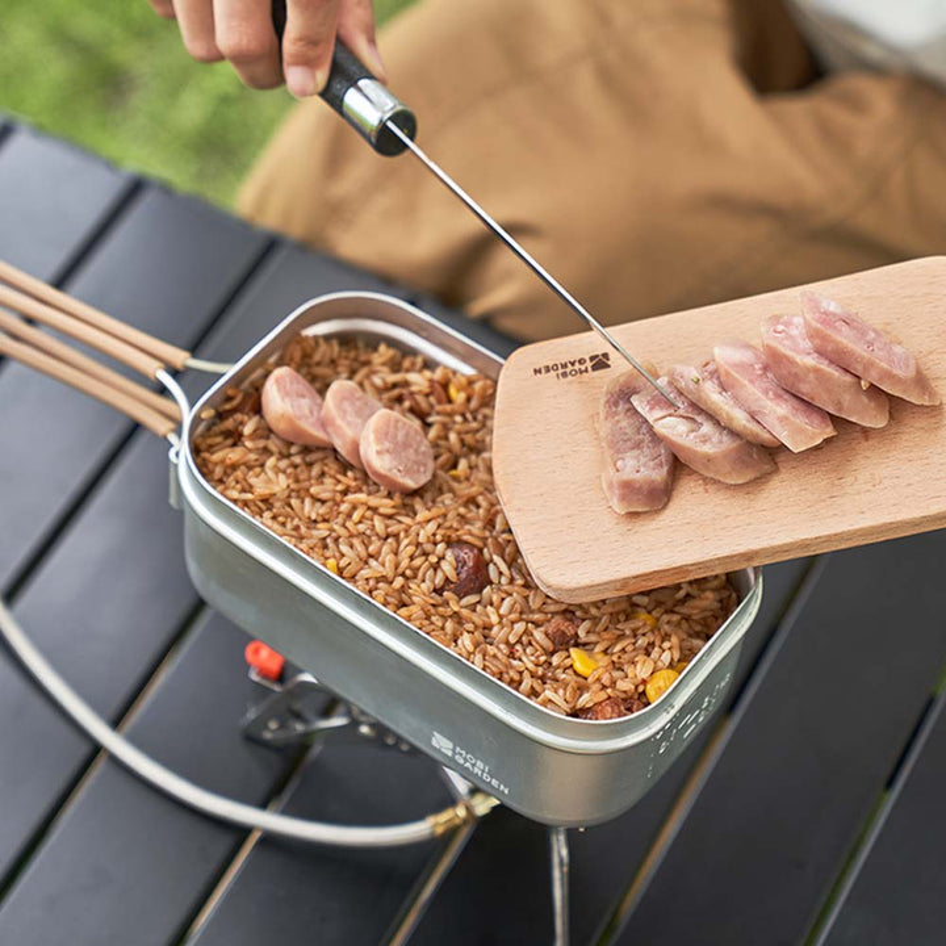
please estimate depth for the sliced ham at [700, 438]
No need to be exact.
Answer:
~61 cm
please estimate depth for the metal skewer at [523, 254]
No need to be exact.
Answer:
~63 cm
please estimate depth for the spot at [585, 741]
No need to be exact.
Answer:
~58 cm
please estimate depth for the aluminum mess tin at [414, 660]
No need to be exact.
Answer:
~60 cm
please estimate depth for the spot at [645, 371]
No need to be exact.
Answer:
~62 cm
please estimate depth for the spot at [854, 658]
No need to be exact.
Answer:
~78 cm
